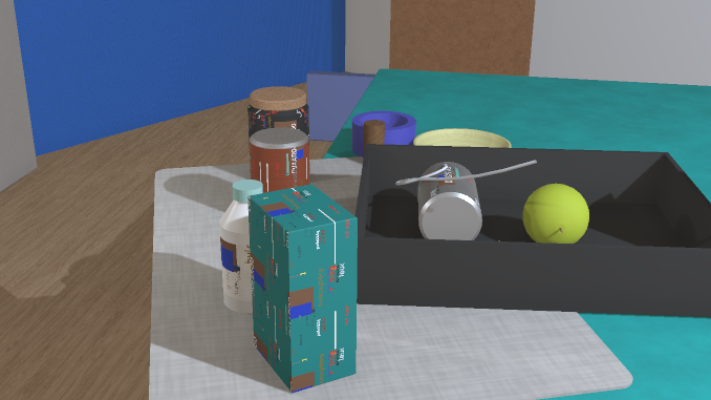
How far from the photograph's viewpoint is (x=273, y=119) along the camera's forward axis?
1.16 meters

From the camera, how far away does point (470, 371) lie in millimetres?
779

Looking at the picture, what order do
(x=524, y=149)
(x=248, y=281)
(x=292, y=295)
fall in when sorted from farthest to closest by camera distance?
(x=524, y=149) > (x=248, y=281) > (x=292, y=295)

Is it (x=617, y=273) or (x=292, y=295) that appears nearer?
(x=292, y=295)

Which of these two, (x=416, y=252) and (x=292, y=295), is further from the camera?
(x=416, y=252)

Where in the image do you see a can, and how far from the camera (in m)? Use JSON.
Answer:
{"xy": [449, 205], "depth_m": 0.980}

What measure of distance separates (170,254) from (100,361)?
109.6 centimetres

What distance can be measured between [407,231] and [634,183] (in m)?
0.33

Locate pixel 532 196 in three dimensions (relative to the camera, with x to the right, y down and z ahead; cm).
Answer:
(20.8, -0.4, 99.7)

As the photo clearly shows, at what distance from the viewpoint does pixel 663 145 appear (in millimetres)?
1386

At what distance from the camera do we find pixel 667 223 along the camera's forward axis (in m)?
1.08

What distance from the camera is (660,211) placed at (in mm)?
1118

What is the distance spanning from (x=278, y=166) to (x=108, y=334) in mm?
1228

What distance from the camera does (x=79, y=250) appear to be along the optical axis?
8.248ft

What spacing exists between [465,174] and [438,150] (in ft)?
0.31

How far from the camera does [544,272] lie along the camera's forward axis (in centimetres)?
86.4

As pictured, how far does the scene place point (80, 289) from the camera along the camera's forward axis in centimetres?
229.6

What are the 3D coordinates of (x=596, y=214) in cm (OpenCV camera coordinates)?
(31.4, 1.9, 110.6)
